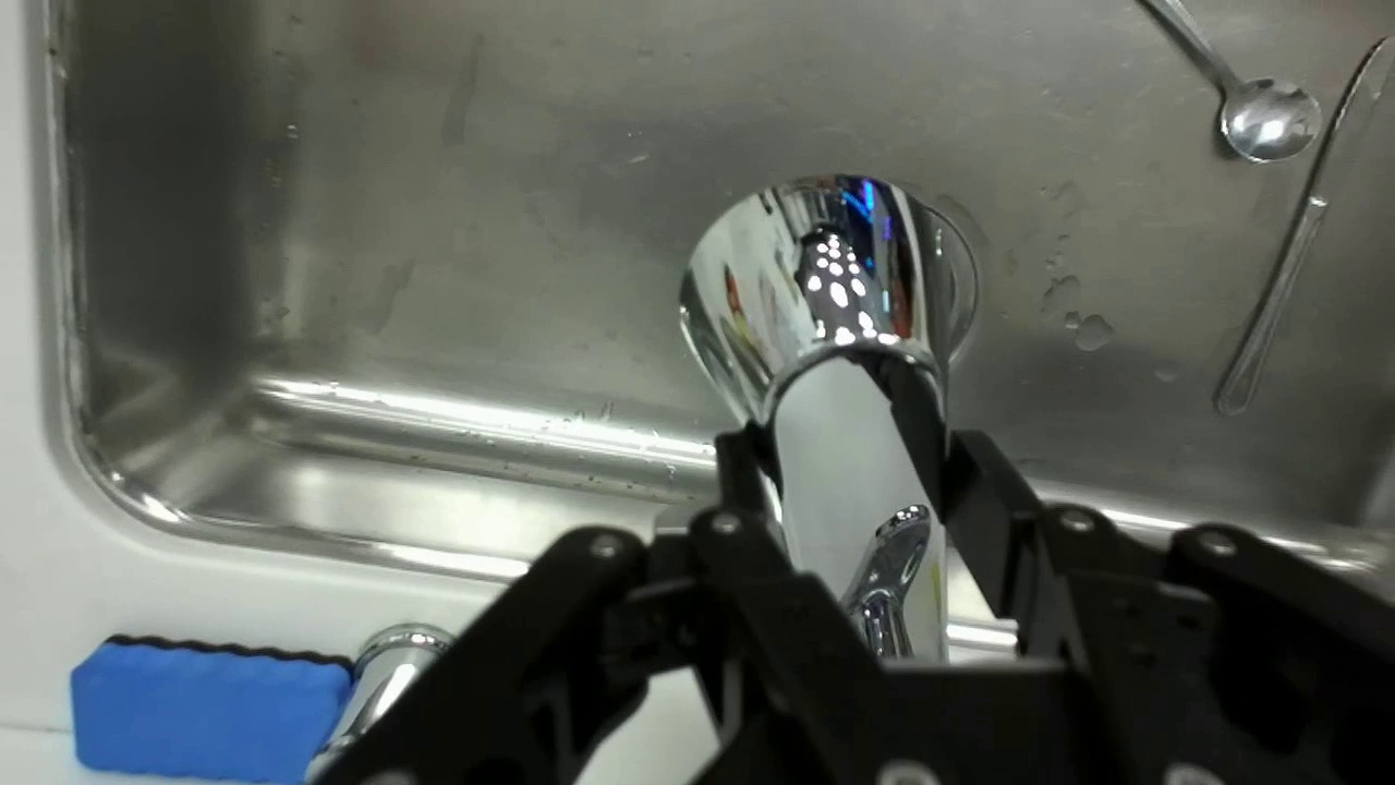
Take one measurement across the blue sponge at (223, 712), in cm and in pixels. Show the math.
Actual span ≈ 11.0 cm
Opposite edges: (70, 700), (337, 721)
Span in the image = sqrt((337 - 70)^2 + (721 - 700)^2) = 268 px
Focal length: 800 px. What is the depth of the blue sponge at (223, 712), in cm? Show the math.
Depth = focal length * actual span / span in the image = 800 * 11.0 / 268 = 32.8 cm
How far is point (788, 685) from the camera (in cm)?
8.4
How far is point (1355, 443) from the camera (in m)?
0.508
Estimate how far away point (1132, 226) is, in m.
0.461
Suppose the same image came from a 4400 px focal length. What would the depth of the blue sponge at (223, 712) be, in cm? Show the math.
Depth = focal length * actual span / span in the image = 4400 * 11.0 / 268 = 180.6 cm
